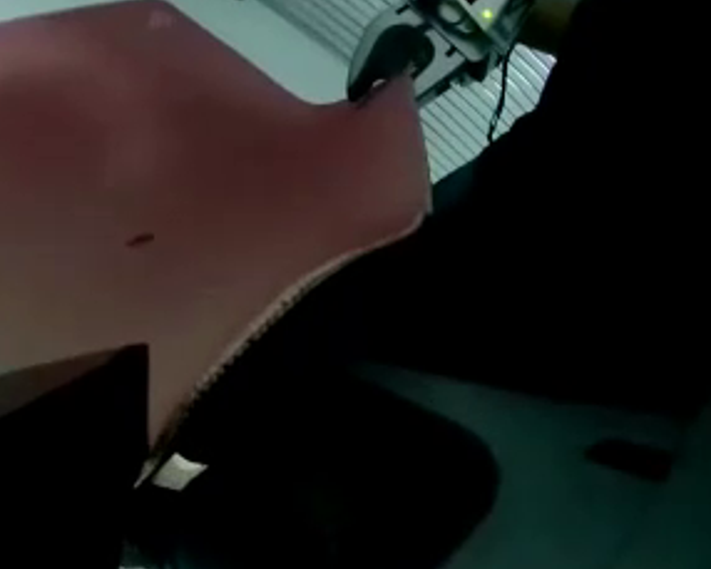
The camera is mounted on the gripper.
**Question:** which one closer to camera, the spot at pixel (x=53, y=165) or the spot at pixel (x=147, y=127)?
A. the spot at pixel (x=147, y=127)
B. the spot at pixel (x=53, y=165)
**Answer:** B

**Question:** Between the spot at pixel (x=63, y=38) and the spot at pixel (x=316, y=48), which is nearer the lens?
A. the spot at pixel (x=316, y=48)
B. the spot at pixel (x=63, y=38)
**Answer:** B

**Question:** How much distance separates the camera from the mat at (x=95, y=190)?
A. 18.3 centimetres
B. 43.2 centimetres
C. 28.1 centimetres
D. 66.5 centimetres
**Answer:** A

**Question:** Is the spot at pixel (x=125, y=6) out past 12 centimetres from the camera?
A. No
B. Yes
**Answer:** B

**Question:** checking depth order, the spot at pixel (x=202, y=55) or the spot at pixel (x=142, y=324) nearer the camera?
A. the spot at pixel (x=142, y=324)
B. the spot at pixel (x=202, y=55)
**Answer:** A

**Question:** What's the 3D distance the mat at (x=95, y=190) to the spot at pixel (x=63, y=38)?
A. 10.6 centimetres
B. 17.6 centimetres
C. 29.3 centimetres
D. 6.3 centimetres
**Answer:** B

